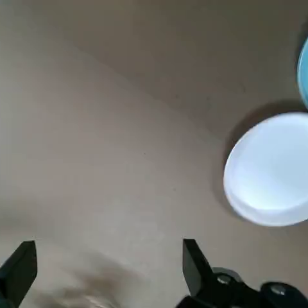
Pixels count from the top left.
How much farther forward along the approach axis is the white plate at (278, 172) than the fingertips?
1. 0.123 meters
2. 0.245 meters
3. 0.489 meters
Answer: 2.
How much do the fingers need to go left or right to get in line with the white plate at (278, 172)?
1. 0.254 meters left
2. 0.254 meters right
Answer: 2.
